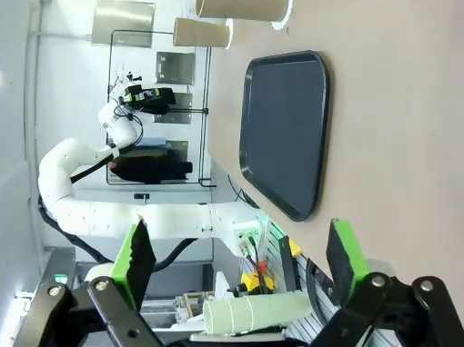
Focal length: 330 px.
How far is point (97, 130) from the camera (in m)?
3.974
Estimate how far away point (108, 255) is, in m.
4.021
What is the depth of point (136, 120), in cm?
125.2
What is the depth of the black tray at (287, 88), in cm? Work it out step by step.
Physical span: about 26.1 cm
Edges: (278, 207), (290, 54)
Apparent span = sqrt((290 - 278)^2 + (207 - 54)^2) = 153 px
Distance from the camera = focal length * physical span / apparent span = 330 * 26.1 / 153 = 56.3 cm
